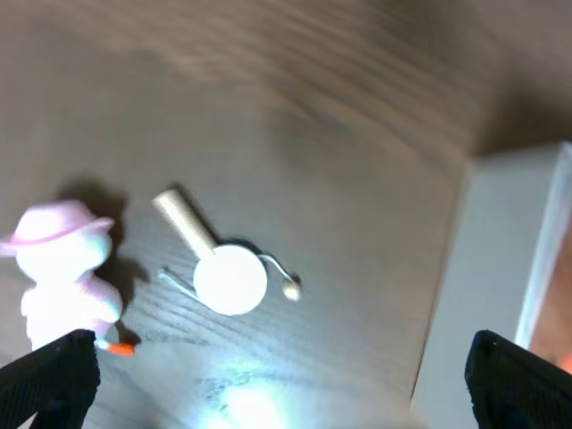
distance between the surface at x=408, y=348 and the surface at x=174, y=125	240mm
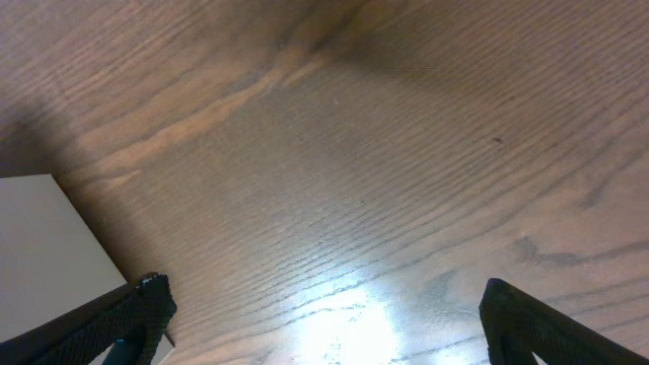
distance between the surface at x=226, y=40 and the surface at x=331, y=80	86mm
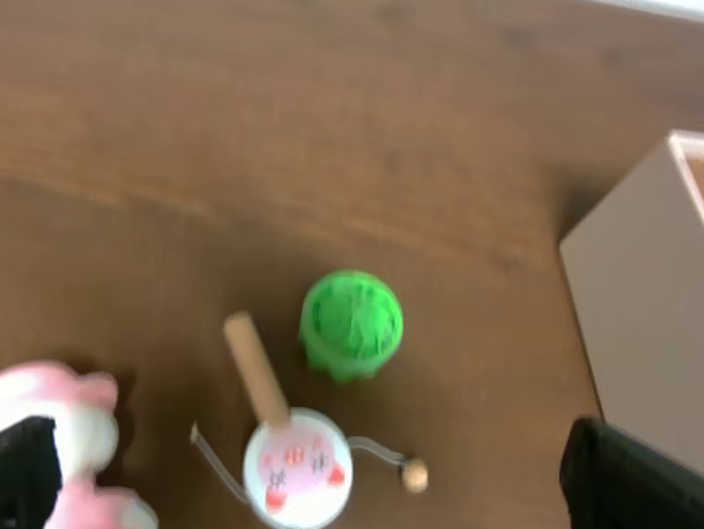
distance between the surface at x=316, y=52 and the surface at x=223, y=443	300mm
